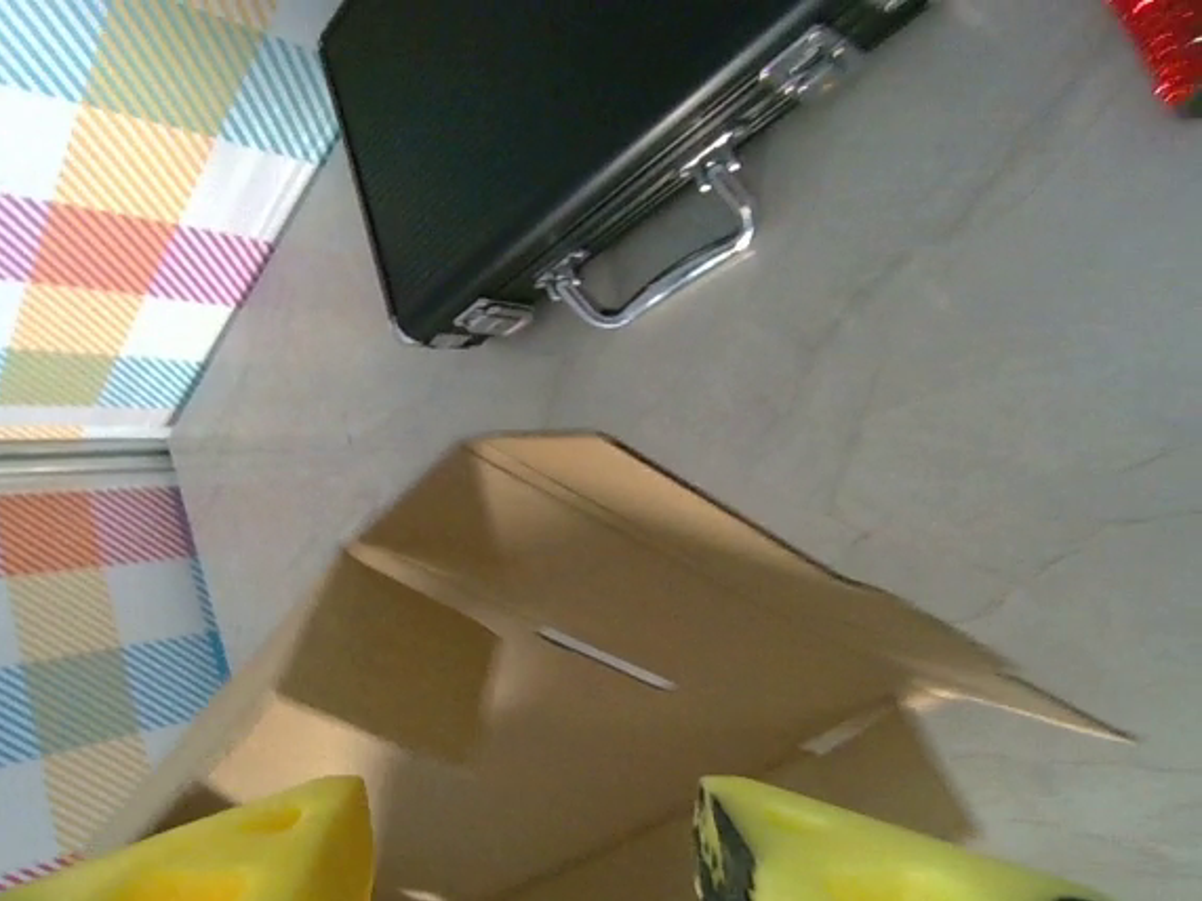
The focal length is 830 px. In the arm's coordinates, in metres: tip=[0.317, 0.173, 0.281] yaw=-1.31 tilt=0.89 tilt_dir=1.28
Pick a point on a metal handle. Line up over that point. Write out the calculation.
Metal handle: pixel (666, 262)
Going straight down, the gripper lands at: (1109, 581)
Gap right in the picture ≈ -0.177 m
Gap up in the picture ≈ 0.139 m
Picture right, in the arm's axes = (cos(yaw), sin(yaw)) = (cos(-1.31), sin(-1.31)) = (0.258, -0.966)
Picture up, in the arm's axes = (-sin(yaw), cos(yaw)) = (0.966, 0.258)
Move = gap right × picture right + gap up × picture up = -0.177 × (0.258, -0.966) + 0.139 × (0.966, 0.258) = (0.089, 0.207) m
Target = tip + move = (0.317, 0.173) + (0.089, 0.207) = (0.406, 0.380) m
Length of the move = √(0.089² + 0.207²) = 0.225 m
Lined up already (within 0.02 m)? 0.225 ≥ 0.02, so no
